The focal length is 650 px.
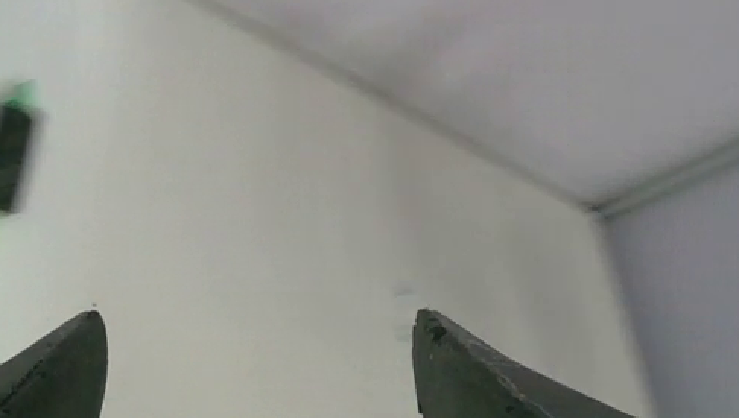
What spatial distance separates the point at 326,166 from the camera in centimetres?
60.8

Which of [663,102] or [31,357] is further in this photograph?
[663,102]

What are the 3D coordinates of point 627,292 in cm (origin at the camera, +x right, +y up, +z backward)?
(35.8, -12.0, -98.3)

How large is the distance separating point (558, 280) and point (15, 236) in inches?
25.32

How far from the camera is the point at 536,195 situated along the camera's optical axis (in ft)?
2.917

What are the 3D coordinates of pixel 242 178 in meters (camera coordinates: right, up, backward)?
(-0.104, 0.025, -0.526)

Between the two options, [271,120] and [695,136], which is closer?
[271,120]

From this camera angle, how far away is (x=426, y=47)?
0.713 m

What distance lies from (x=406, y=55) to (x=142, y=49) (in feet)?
1.002

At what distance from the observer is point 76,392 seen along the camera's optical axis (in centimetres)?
11.5

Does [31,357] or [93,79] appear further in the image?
[93,79]

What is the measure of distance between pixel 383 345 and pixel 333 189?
148mm

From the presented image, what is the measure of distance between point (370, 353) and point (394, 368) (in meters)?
0.030

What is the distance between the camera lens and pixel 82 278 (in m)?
0.389

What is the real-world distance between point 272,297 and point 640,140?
2.012 feet

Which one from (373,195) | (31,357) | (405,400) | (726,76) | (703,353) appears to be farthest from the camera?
(703,353)

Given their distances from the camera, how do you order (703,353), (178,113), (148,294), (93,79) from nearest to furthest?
(148,294) → (93,79) → (178,113) → (703,353)

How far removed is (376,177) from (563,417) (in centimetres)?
57.3

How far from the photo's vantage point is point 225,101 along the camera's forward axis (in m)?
0.553

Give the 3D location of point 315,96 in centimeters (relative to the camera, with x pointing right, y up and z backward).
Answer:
(-5.5, 11.0, -64.7)

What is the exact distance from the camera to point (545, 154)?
35.88 inches

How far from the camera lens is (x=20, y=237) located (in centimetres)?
37.1

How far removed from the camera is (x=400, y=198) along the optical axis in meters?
0.671
